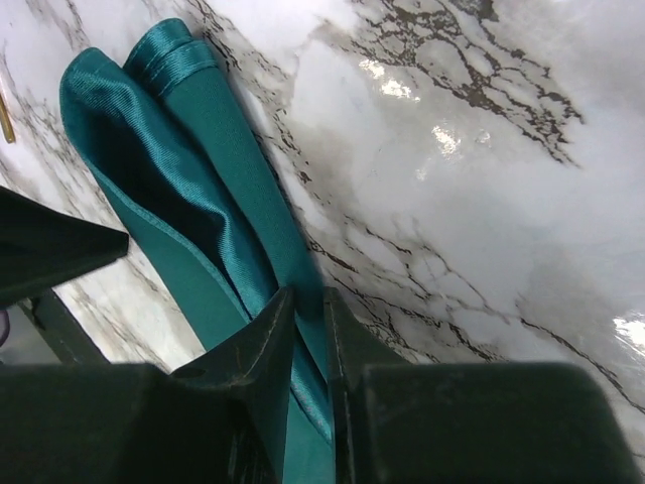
Prompt: Which is at less depth: the surface at (237, 131) or the surface at (239, 451)? Return JSON.
Response: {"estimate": "surface at (239, 451)"}

Prompt: What is the distance between the camera and the napkin located at (203, 202)? I need it in centimeters. Return JSON.
Response: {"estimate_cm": 14.5}

Prompt: I want to know how far the surface at (200, 42) is from the camera. I need it in centimeters. Return JSON.
Response: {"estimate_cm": 13.1}

Prompt: Report the point-to-point distance between the napkin located at (203, 202) and the surface at (608, 151). I need it in centimeters. Return JSON.
Response: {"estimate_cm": 12.2}

Prompt: In this image, which is closer: the surface at (523, 92) or the surface at (90, 163)? Return JSON.
Response: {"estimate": "surface at (523, 92)"}

Prompt: Depth-wise, the surface at (153, 276) or the surface at (608, 151): which comes first? Return JSON.
Response: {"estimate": "surface at (608, 151)"}

Prompt: Distance from the surface at (523, 92) to the surface at (200, 42)? I need it in centimeters. Return JSON.
Response: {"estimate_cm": 10.2}

